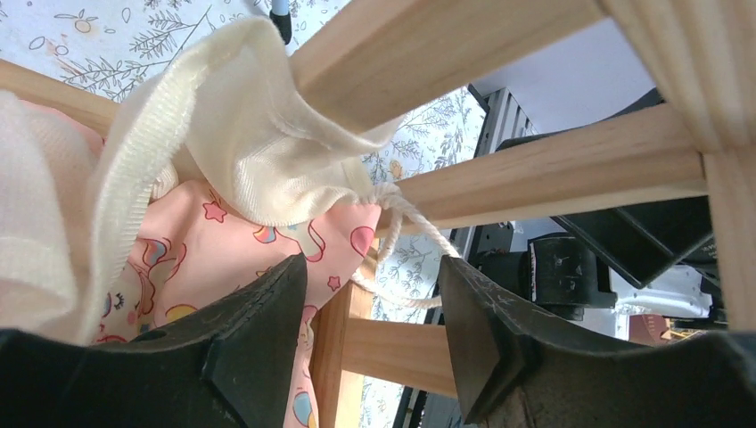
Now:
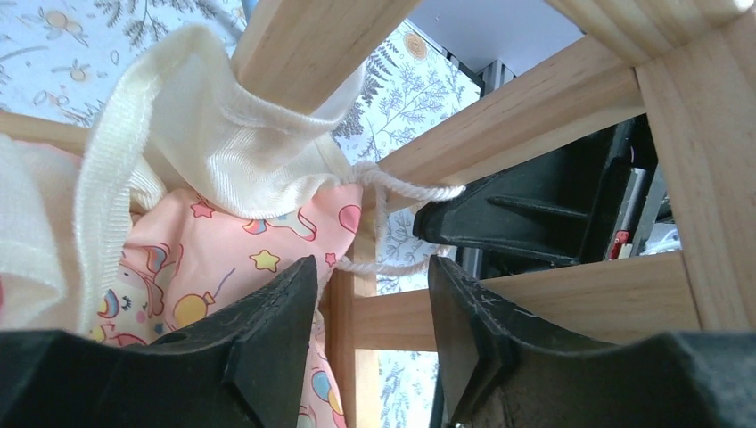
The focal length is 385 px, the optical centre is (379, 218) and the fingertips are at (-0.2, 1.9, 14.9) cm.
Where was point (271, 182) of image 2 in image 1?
[289, 188]
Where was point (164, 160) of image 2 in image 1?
[185, 151]
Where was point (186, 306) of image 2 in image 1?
[180, 311]
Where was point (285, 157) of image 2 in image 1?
[313, 167]
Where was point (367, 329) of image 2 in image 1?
[359, 352]
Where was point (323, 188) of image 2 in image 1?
[340, 203]
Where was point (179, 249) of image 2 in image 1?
[181, 248]
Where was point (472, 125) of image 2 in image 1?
[511, 169]
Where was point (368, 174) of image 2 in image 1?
[391, 198]
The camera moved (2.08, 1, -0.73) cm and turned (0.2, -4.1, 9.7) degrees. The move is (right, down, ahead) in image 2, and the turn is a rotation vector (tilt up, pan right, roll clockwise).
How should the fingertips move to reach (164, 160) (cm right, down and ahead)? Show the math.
Match in image 1: (185, 151)
Lens distortion: small
With the camera's turn undone = (185, 151) rotated by (-0.2, 4.1, -9.7) degrees = (210, 185)
Shift in x = 210 - 164 = 46 px
Pixels from centre = 210 - 379 = -169 px
Depth = (focal length · move right - pixels from centre · move ahead) / shift = (385 · 2.08 - (-169) · (-0.73)) / 46 = (800.8 - 123.37) / 46 = 677.43 / 46 = 14.7 cm
Right of the camera = (x - centre x) · depth / focal length = (164 - 379) · 14.7 / 385 = -8.2 cm
Down from the camera = (y - centre y) · depth / focal length = (160 - 218) · 14.7 / 385 = -2.2 cm
From the fingertips = (right, down, depth) - fingertips = (-8.2, -2.2, 14.7) - (-0.2, 1.9, 14.9) = (-8.0, -4.1, -0.2) cm
Would the fingertips close on that exact spot? no
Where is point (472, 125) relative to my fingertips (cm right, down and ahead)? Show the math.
Match in image 1: (511, 169)
Lens distortion: small
With the camera's turn undone = (511, 169) rotated by (-0.2, 4.1, -9.7) degrees = (532, 145)
Shift in x = 532 - 472 = 60 px
Pixels from centre = 532 - 379 = 153 px
Depth = (focal length · move right - pixels from centre · move ahead) / shift = (385 · 2.08 - 153 · (-0.73)) / 60 = (800.8 - (-111.69)) / 60 = 912.49 / 60 = 15.2 cm
Right of the camera = (x - centre x) · depth / focal length = (472 - 379) · 15.2 / 385 = 3.7 cm
Down from the camera = (y - centre y) · depth / focal length = (125 - 218) · 15.2 / 385 = -3.7 cm
From the fingertips = (right, down, depth) - fingertips = (3.7, -3.7, 15.2) - (-0.2, 1.9, 14.9) = (3.9, -5.6, 0.3) cm
Would the fingertips close on that exact spot? no
